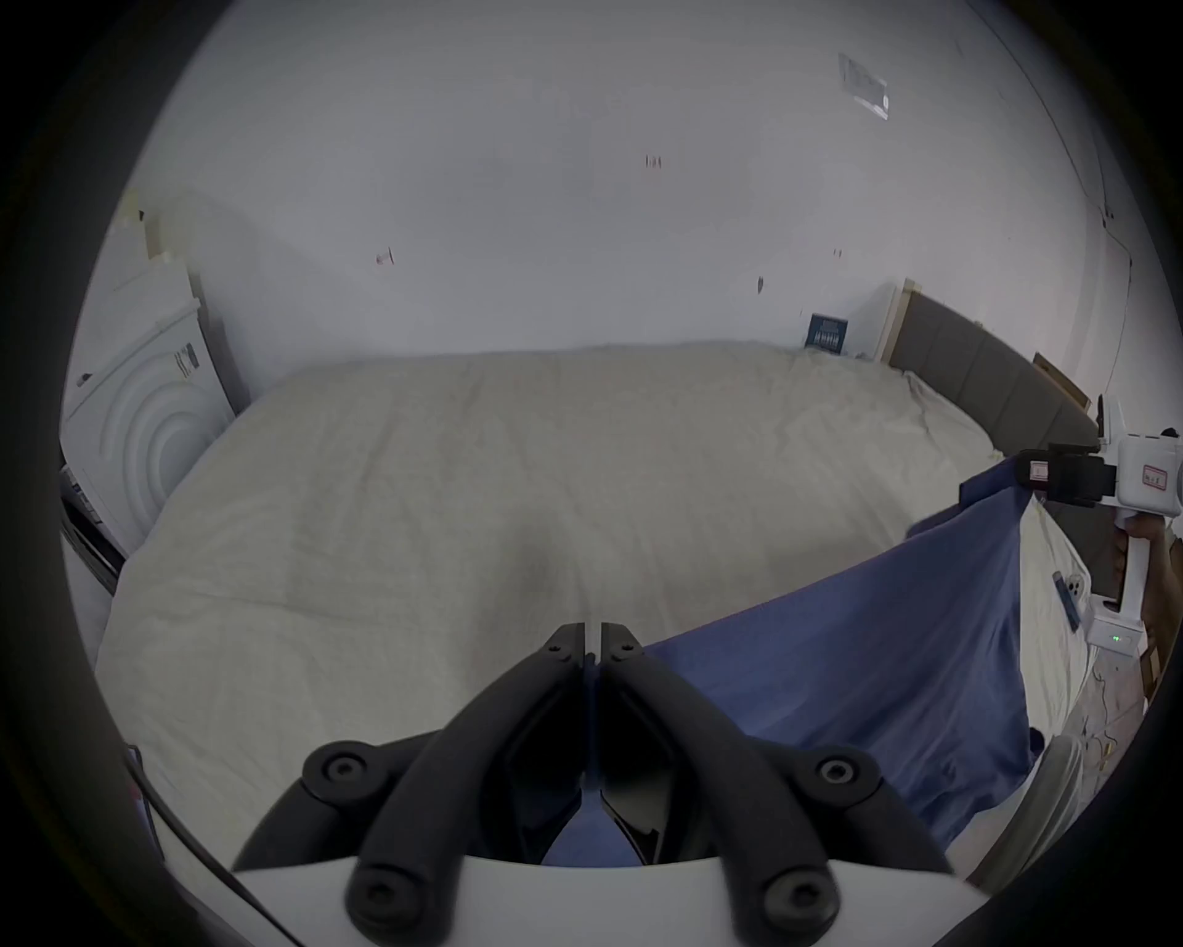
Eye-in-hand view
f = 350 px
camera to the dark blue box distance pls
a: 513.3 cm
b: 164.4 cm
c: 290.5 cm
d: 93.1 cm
d: 93.1 cm
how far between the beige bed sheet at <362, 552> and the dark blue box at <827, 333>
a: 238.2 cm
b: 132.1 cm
b: 132.1 cm
